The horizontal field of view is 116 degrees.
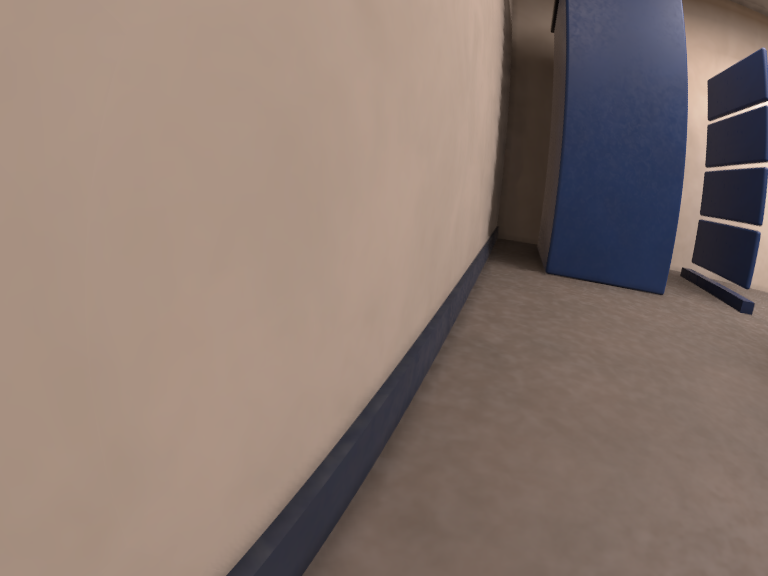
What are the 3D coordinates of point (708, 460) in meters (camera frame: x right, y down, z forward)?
(0.656, 0.349, 0.514)

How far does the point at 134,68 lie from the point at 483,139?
1.467 meters

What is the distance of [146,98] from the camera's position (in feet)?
0.452

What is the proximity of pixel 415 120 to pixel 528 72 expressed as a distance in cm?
321.3

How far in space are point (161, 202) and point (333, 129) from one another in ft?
0.620

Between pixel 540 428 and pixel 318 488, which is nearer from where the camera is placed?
pixel 318 488

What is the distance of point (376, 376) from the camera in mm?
559

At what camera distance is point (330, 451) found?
1.413 ft

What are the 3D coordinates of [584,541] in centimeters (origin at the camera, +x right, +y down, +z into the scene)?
(27.9, 35.2, 39.5)

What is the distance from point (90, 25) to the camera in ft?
0.316

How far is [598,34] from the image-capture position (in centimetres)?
158.4

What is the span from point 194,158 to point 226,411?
0.543 ft

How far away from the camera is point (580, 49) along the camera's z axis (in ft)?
5.418

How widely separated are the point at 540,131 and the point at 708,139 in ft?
5.082

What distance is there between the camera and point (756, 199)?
60.26 inches

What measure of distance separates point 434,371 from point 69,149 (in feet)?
2.786

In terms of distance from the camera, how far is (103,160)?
12.6cm

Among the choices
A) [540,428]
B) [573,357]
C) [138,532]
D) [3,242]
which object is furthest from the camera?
[573,357]

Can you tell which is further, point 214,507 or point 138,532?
point 214,507

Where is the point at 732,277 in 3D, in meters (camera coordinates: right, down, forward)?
(2.352, -0.071, 1.808)

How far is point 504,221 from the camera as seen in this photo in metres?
3.357

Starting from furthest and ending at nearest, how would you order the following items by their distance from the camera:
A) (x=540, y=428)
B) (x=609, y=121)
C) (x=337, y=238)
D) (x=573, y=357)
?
(x=609, y=121), (x=573, y=357), (x=540, y=428), (x=337, y=238)
